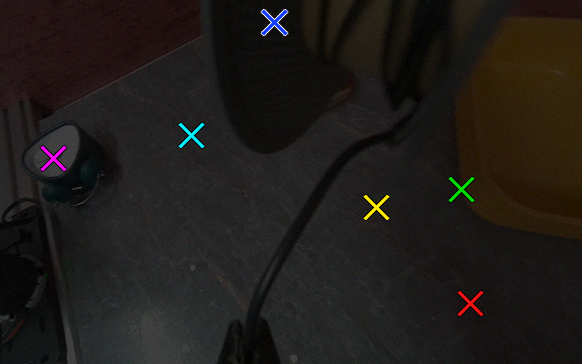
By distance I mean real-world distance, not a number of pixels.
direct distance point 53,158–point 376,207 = 41.7 centimetres.
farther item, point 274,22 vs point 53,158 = Point 53,158.
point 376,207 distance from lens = 37.0 centimetres.
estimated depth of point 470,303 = 33.3 centimetres.
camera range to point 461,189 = 36.8 centimetres.
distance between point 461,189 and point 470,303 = 11.3 centimetres.
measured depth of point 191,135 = 40.8 centimetres.
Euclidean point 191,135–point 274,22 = 33.2 centimetres.
